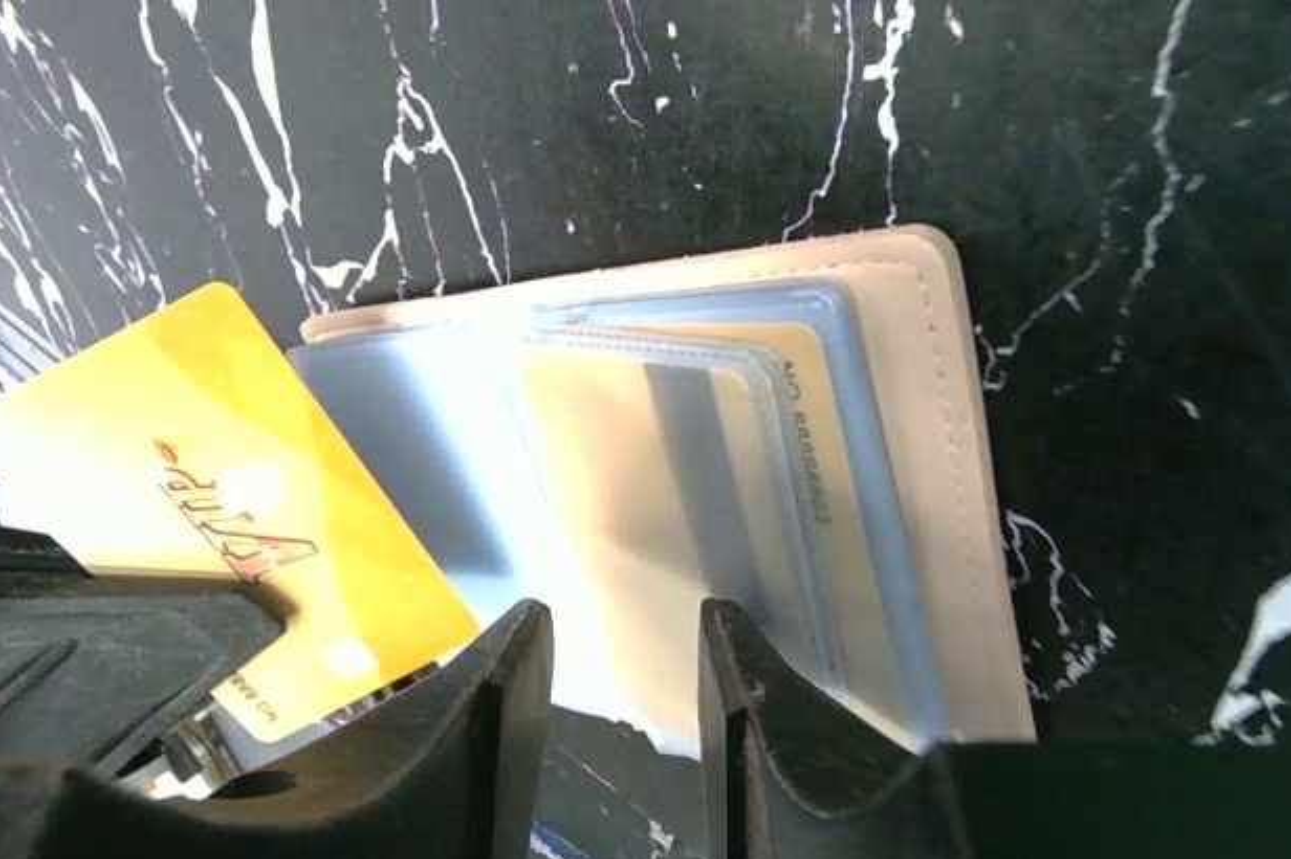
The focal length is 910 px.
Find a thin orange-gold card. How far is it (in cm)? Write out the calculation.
Pixel: (172, 459)
Edge pixels: (82, 352), (340, 706)
Size in pixels = √((340 − 82)² + (706 − 352)²) = 438 px
True size ≈ 8.3 cm
Distance = focal length × true size ÷ size in pixels = 910 × 8.3 ÷ 438 = 17.2 cm
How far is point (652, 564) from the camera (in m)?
0.163
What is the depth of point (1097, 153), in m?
0.088
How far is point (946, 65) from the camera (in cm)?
9.3
